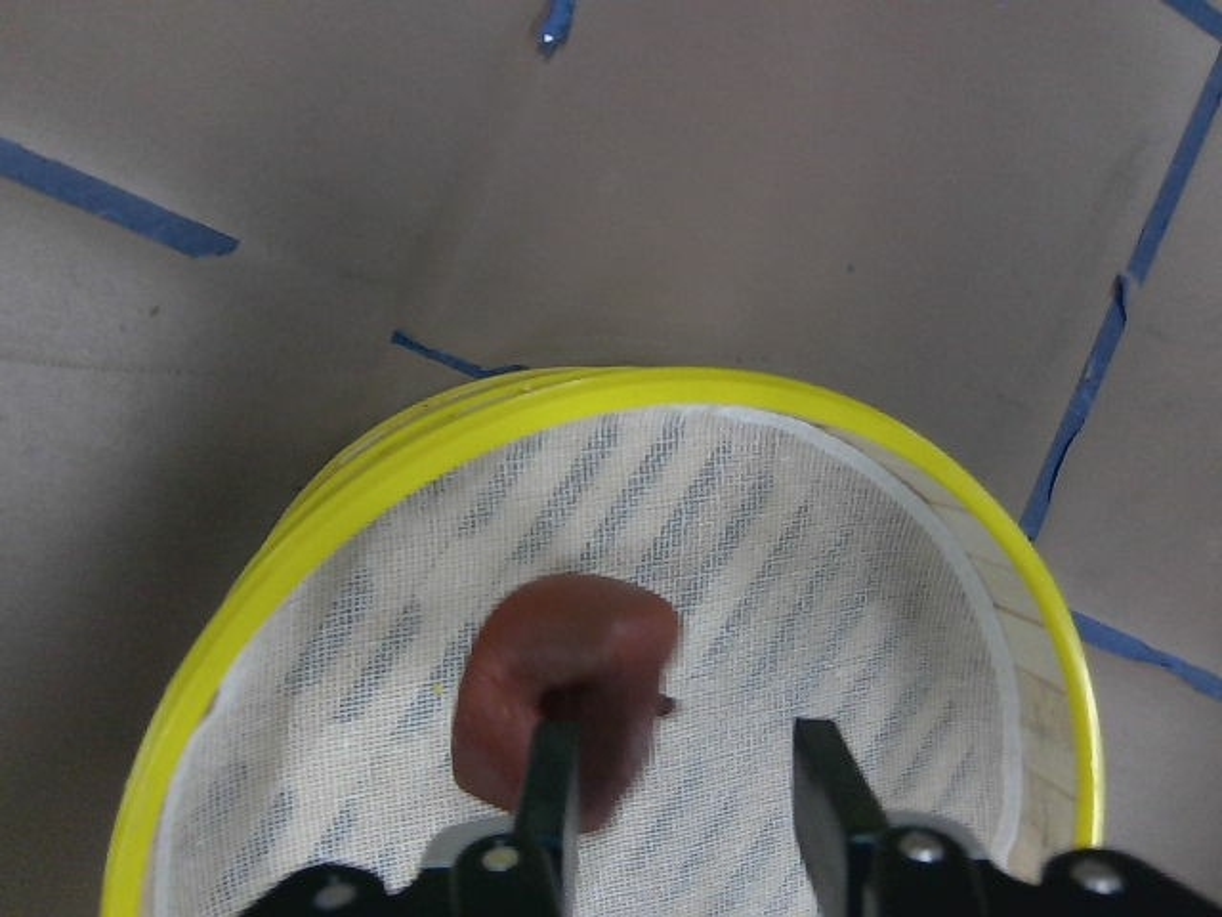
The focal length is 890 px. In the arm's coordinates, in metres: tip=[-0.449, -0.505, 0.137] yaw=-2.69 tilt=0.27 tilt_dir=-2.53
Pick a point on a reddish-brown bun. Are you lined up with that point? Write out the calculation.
Reddish-brown bun: at (571, 644)
Spot straight below the gripper: (653, 740)
Error right in the image ≈ -0.016 m
Error up in the image ≈ 0.021 m
Image right, in the arm's axes = (cos(yaw), sin(yaw)) = (cos(-2.69), sin(-2.69)) = (-0.900, -0.436)
Image up, in the arm's axes = (-sin(yaw), cos(yaw)) = (0.436, -0.900)
Move = error right · image right + error up · image up = -0.016 · (-0.900, -0.436) + 0.021 · (0.436, -0.900) = (0.024, -0.012) m
Target = tip + move = (-0.449, -0.505) + (0.024, -0.012) = (-0.425, -0.517) m
Length of the move = √(0.024² + (-0.012)²) = 0.027 m
Lined up (within 0.02 m)? 0.027 ≥ 0.02, so no
